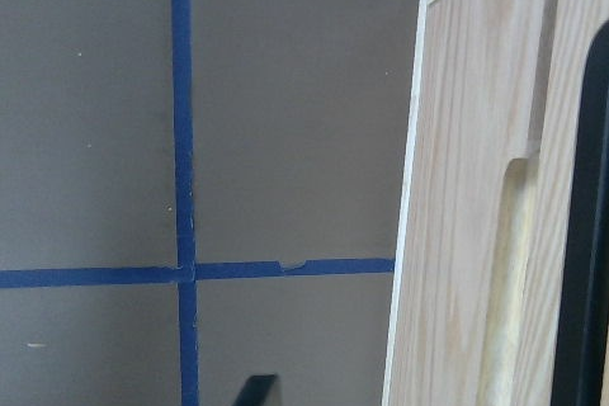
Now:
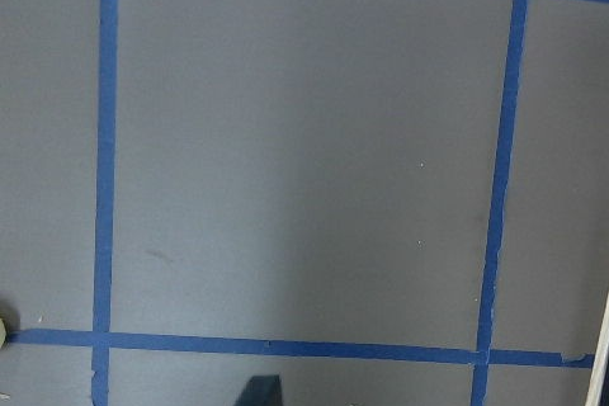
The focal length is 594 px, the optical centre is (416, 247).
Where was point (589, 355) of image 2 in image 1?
[311, 260]
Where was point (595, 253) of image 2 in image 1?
[304, 149]
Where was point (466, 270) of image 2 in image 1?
[153, 176]
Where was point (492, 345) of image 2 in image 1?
[197, 259]
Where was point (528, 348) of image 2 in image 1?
[240, 259]
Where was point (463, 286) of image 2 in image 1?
[152, 194]
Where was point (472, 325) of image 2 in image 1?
[169, 238]
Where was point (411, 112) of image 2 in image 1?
out of view
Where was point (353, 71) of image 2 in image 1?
out of view
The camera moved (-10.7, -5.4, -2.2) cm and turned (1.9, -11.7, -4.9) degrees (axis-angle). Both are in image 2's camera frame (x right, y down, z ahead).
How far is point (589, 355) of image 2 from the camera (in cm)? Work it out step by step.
Match in image 1: (311, 260)
Lens distortion: small
Corrected for the turn = (311, 260) rotated by (-1.9, 11.7, 4.9) degrees = (432, 276)
Disparity in x = 432 − 589 = -157 px
Pixels from centre = 432 − 416 = 16 px
Depth = (focal length × move right − pixels from centre × move ahead) / disparity = (594 × (-10.7) − 16 × (-2.2)) / (-157) = (-6355.8 − (-35.2)) / (-157) = -6320.6 / (-157) = 40.3 cm
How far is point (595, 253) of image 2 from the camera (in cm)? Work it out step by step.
Match in image 1: (304, 149)
Lens distortion: small
Corrected for the turn = (304, 149) rotated by (-1.9, 11.7, 4.9) degrees = (434, 167)
Disparity in x = 434 − 595 = -161 px
Pixels from centre = 434 − 416 = 18 px
Depth = (focal length × move right − pixels from centre × move ahead) / disparity = (594 × (-10.7) − 18 × (-2.2)) / (-161) = (-6355.8 − (-39.6)) / (-161) = -6316.2 / (-161) = 39.2 cm
